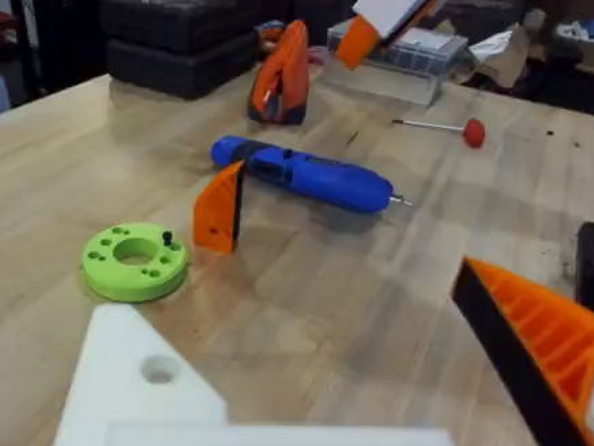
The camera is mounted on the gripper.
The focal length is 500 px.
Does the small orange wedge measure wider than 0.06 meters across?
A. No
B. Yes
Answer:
A
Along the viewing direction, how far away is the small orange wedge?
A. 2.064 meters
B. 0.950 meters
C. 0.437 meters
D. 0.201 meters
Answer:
C
